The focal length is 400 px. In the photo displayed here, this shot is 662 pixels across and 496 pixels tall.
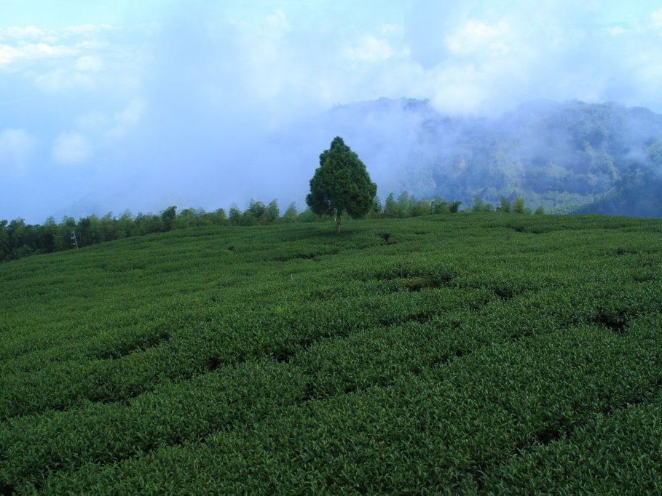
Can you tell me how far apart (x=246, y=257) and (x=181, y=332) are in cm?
1586

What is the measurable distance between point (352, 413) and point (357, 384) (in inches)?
42.5

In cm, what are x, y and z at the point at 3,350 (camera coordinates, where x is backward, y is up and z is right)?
(-1177, -305, -970)

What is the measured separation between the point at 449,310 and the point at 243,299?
7.00 metres

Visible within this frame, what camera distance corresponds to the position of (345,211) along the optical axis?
30.9m

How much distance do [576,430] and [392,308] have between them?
5.61m

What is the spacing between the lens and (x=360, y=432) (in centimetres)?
629

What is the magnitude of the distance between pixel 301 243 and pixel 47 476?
24.2m

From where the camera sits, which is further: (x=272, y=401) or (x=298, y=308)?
(x=298, y=308)

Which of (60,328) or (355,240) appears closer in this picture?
(60,328)

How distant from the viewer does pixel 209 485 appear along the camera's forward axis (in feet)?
18.1

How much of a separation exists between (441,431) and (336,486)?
1.82 m

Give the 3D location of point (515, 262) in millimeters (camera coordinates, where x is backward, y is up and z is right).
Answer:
(-15974, -588, 7228)

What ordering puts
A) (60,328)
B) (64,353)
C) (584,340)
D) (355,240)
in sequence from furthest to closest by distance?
(355,240)
(60,328)
(64,353)
(584,340)

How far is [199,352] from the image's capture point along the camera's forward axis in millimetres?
9765

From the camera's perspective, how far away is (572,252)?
17.7m

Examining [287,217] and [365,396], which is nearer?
[365,396]

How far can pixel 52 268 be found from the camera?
30471 millimetres

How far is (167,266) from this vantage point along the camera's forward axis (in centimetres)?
2600

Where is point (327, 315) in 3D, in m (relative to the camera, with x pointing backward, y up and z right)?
(-10.93, -1.83, -0.10)

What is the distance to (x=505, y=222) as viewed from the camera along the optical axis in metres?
35.2

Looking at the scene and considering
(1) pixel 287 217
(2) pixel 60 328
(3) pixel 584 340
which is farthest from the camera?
(1) pixel 287 217

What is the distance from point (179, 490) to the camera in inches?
216
